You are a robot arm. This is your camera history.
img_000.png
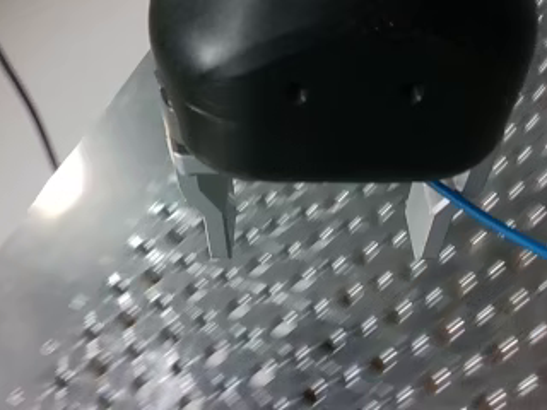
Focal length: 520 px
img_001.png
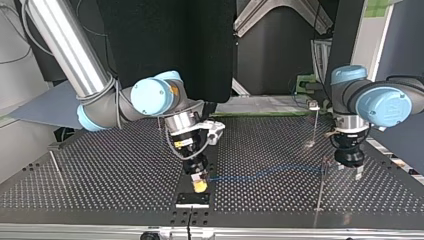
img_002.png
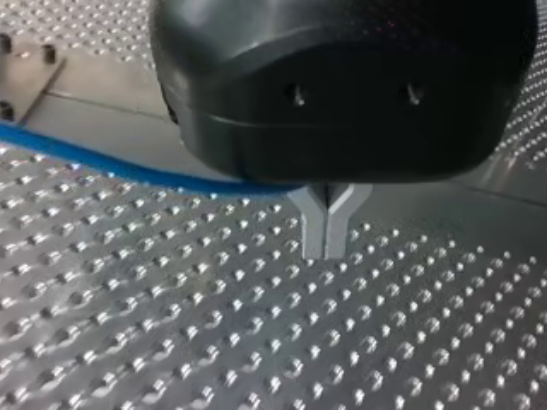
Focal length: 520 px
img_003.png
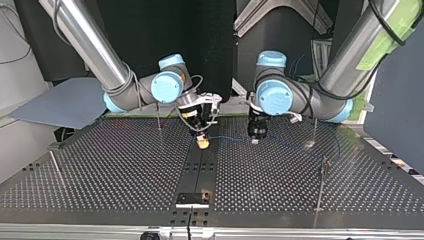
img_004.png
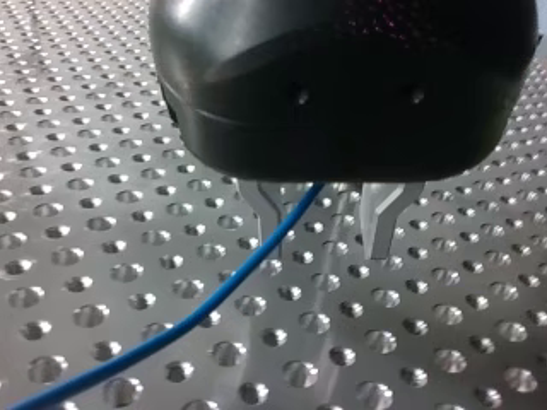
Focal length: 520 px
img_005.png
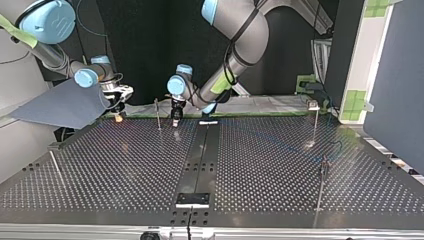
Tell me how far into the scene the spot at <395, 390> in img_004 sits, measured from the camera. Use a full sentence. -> Measured from the camera, the spot at <395, 390> in img_004 is 13.6 centimetres away.
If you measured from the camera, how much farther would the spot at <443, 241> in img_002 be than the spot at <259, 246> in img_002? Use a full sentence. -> Along the viewing axis, the spot at <443, 241> in img_002 lies beyond the spot at <259, 246> in img_002 by 4.6 centimetres.
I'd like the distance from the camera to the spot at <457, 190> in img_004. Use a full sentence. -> Seen from the camera, the spot at <457, 190> in img_004 lies at a depth of 24.2 centimetres.
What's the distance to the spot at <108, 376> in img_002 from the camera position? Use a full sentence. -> The depth of the spot at <108, 376> in img_002 is 21.4 centimetres.
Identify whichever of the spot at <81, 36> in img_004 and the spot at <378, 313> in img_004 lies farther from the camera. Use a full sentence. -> When the spot at <81, 36> in img_004 and the spot at <378, 313> in img_004 are compared by camera distance, the farther is the spot at <81, 36> in img_004.
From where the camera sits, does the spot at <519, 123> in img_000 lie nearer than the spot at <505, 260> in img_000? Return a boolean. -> false
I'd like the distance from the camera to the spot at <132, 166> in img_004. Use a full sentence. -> Measured from the camera, the spot at <132, 166> in img_004 is 21.8 centimetres away.
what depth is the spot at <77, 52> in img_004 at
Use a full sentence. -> The camera sees the spot at <77, 52> in img_004 at a depth of 33.0 centimetres.
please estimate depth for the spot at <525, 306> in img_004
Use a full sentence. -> The estimated depth of the spot at <525, 306> in img_004 from the camera is 17.2 centimetres.
